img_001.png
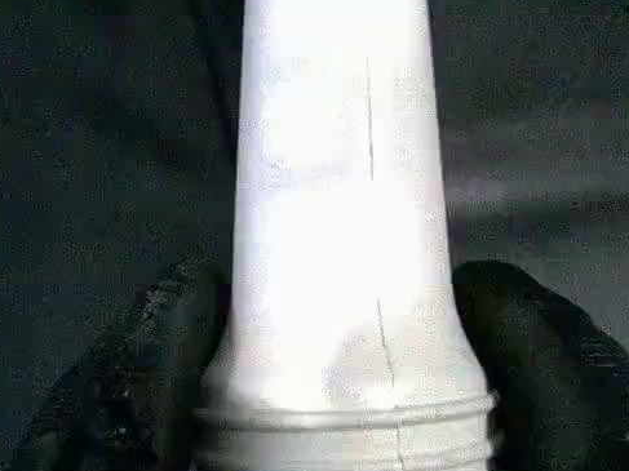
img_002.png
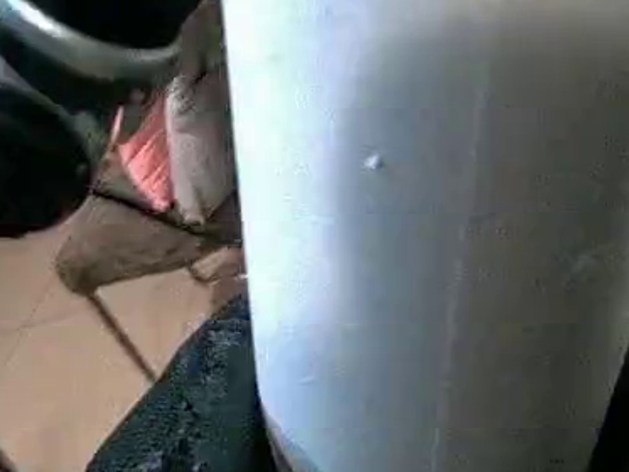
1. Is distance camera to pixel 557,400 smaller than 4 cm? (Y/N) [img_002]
N
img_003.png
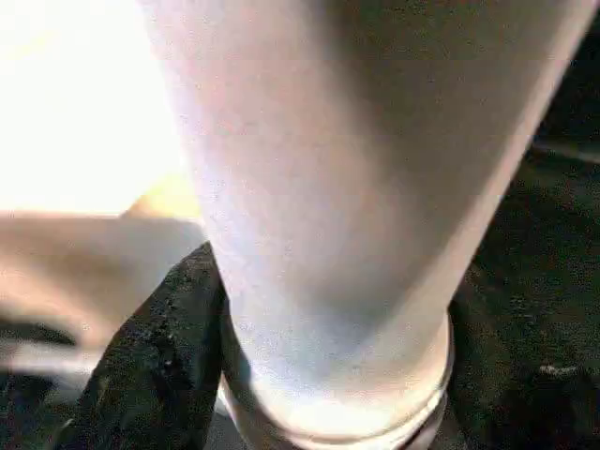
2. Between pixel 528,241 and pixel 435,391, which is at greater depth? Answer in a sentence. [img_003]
Of the pair pixel 528,241 and pixel 435,391, the one farther out is pixel 528,241.
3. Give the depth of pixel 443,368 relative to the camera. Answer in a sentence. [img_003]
The distance from the camera to pixel 443,368 is 7.5 cm.
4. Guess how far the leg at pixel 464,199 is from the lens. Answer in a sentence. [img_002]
The photo places the leg at pixel 464,199 at a depth of 4.9 cm.
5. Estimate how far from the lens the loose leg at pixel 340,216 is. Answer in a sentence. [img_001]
Looking through the camera, the loose leg at pixel 340,216 is about 7.8 cm away.
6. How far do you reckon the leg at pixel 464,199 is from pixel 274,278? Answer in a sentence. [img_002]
The vector from the leg at pixel 464,199 to pixel 274,278 has a length of 2.1 cm.
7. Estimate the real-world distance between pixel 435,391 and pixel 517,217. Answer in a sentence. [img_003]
A straight line from pixel 435,391 to pixel 517,217 would be 10.7 cm long.
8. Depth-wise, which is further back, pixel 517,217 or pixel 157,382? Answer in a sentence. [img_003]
Between pixel 517,217 and pixel 157,382, the greater distance from the camera belongs to pixel 517,217.
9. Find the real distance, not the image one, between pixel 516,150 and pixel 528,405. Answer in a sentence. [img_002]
The straight-line distance between pixel 516,150 and pixel 528,405 is 2.4 cm.
